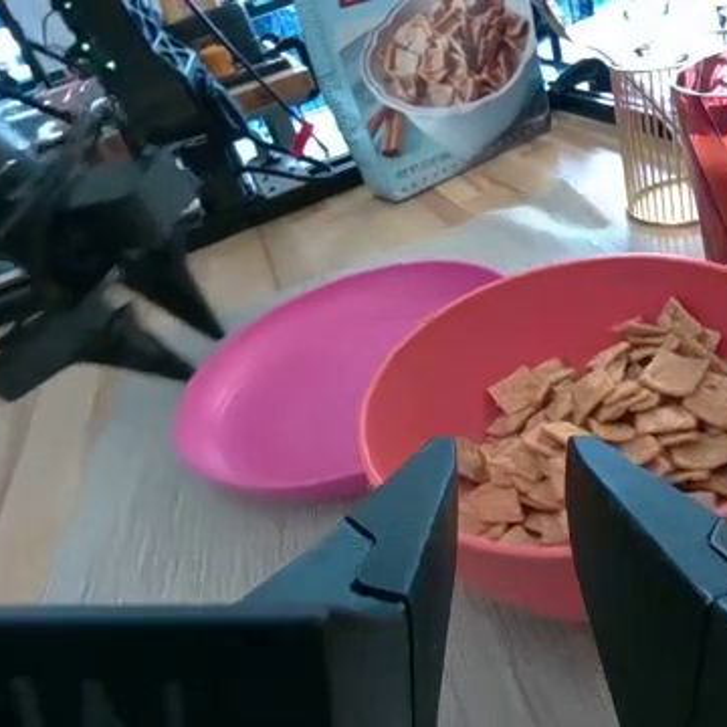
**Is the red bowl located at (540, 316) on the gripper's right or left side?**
right

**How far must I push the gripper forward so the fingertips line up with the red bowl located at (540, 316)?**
17.0 cm

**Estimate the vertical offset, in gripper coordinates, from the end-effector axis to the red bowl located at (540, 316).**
down: 2.4 cm

